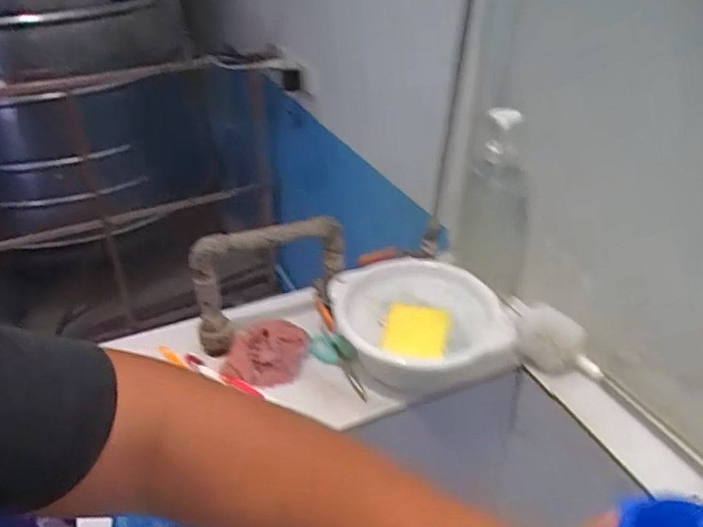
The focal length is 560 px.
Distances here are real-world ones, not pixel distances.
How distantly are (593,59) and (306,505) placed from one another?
0.689 metres

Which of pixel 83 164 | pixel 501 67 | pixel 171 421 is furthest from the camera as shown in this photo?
pixel 83 164

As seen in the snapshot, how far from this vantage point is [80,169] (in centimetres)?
165.1

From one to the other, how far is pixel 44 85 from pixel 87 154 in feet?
0.678

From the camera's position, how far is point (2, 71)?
1.578m

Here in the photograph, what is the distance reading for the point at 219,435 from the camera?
0.321m

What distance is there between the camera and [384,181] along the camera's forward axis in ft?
4.481

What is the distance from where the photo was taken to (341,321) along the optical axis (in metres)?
0.659

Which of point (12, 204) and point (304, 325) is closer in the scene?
point (304, 325)

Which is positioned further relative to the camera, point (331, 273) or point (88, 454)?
point (331, 273)

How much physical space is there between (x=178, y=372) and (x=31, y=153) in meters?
1.675

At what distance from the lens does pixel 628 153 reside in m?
0.722

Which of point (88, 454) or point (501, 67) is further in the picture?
point (501, 67)

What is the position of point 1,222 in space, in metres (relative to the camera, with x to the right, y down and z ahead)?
(-1.109, -0.130, 1.758)

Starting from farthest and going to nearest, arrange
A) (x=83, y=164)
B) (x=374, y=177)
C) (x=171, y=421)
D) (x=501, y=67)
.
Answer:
(x=83, y=164) > (x=374, y=177) > (x=501, y=67) > (x=171, y=421)

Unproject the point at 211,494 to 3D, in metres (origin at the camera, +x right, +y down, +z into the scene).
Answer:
(-0.079, 0.132, 0.316)

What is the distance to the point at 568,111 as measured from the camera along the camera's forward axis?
649mm

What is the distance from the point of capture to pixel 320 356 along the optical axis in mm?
739

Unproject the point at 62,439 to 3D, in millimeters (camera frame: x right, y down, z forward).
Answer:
(-148, 90, 284)

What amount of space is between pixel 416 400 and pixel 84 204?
4.790 ft

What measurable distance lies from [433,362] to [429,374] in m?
0.075

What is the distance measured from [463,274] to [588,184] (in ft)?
0.686

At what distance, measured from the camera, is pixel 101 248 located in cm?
184.4
